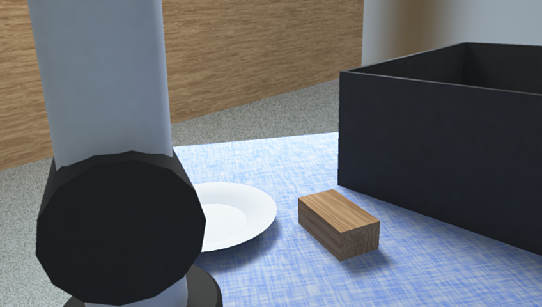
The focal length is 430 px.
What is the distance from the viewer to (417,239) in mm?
494

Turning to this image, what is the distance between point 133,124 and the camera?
0.269 metres

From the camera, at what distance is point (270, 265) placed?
0.456 m

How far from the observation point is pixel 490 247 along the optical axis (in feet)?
1.554

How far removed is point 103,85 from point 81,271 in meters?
0.117

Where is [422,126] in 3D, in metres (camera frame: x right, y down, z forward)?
(0.182, -0.032, 0.514)

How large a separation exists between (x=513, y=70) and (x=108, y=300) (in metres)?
0.787

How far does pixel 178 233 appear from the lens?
28.4cm

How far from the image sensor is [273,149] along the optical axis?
2.602 feet

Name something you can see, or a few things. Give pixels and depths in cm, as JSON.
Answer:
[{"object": "block", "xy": [339, 224], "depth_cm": 46.3}]

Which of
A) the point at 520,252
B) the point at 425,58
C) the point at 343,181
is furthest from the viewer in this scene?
the point at 425,58

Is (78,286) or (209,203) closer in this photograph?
(78,286)

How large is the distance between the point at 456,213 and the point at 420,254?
8.4 centimetres

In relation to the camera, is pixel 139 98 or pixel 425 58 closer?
pixel 139 98

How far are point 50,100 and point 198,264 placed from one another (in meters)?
0.258

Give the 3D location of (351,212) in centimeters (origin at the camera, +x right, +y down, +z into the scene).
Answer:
(9.2, 6.7, 48.6)

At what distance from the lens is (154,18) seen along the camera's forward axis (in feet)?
0.874

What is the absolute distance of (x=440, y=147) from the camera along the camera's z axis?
0.504 m
